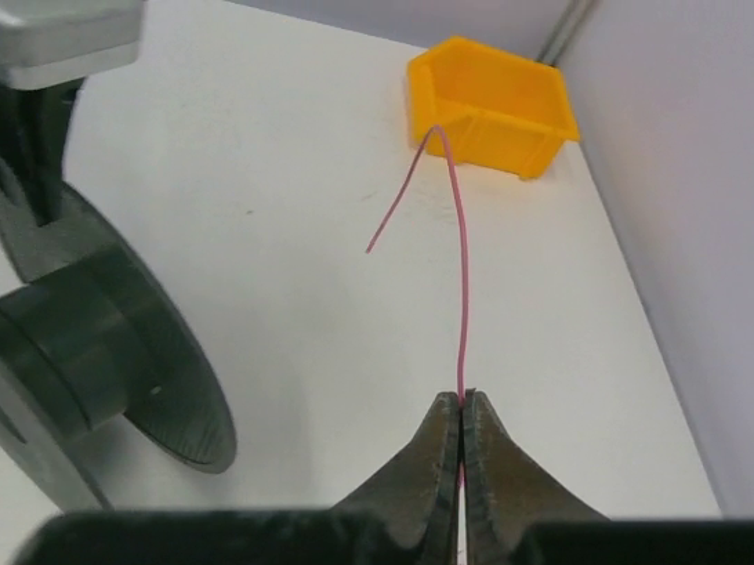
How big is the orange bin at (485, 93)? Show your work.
True span ~ 19.6 cm
Opposite edges: (409, 83), (577, 138)
Span in pixels = sqrt((577 - 409)**2 + (138 - 83)**2) = 177 px
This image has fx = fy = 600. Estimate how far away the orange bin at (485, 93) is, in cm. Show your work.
Distance = focal length * true span / span in pixels = 600 * 19.6 / 177 = 66.4 cm
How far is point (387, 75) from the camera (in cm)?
70.1
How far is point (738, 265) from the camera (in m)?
0.61
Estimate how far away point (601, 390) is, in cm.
60.5
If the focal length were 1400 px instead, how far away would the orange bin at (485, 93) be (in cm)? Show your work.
Distance = focal length * true span / span in pixels = 1400 * 19.6 / 177 = 155.0 cm
